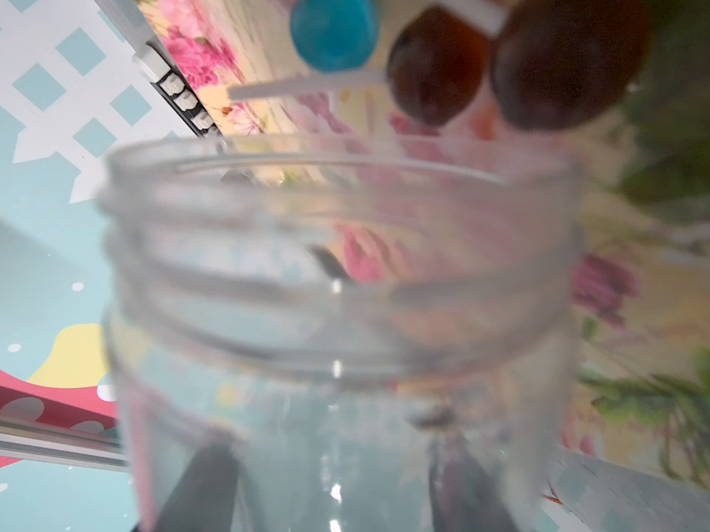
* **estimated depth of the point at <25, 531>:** 564 mm.
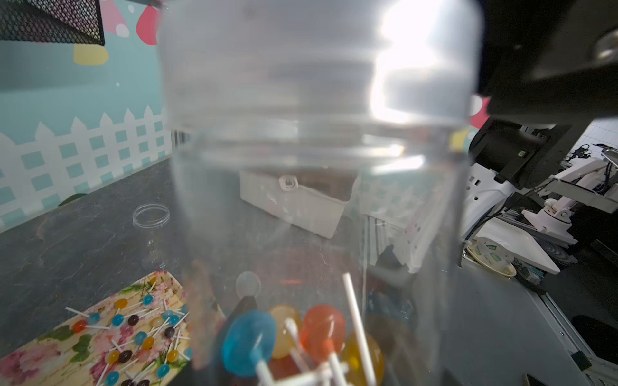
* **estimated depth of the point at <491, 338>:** 491 mm.
